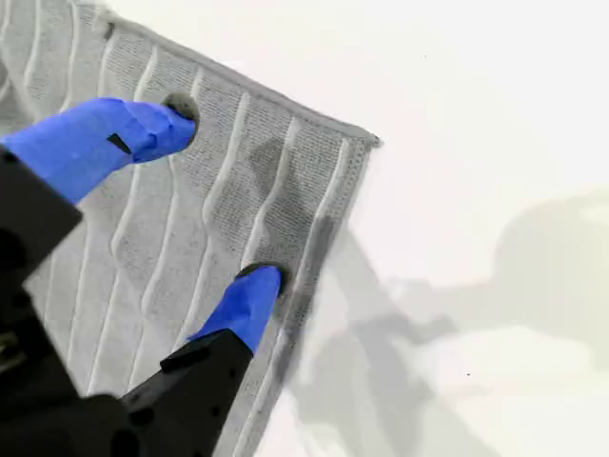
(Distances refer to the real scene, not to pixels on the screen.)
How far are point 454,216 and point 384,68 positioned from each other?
58 millimetres

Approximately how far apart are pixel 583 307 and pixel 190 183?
0.542 ft

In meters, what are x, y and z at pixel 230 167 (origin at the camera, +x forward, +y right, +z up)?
(0.191, -0.034, 0.027)

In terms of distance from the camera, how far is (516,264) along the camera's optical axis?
0.147 meters

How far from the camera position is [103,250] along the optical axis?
0.239 m

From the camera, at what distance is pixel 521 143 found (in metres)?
0.137

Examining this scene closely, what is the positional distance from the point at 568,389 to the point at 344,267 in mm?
90

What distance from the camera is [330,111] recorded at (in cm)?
16.4

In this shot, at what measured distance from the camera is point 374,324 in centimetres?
17.8

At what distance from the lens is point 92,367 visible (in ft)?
0.873

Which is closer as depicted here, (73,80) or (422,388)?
(422,388)

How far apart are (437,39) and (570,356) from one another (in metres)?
0.116

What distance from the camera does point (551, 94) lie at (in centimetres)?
13.0

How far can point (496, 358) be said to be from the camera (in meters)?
0.159

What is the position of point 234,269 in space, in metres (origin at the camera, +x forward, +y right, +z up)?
(0.200, -0.034, -0.019)

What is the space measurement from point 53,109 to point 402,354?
0.219m

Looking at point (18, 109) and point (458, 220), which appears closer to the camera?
point (458, 220)

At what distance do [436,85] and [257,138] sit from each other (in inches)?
2.96

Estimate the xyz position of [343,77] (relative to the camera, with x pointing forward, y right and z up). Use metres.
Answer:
(0.158, 0.013, 0.055)

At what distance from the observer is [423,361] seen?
0.172 metres

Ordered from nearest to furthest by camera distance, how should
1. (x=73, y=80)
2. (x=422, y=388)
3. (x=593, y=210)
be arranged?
(x=593, y=210)
(x=422, y=388)
(x=73, y=80)

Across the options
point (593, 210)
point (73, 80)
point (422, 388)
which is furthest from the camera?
point (73, 80)

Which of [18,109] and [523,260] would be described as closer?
[523,260]
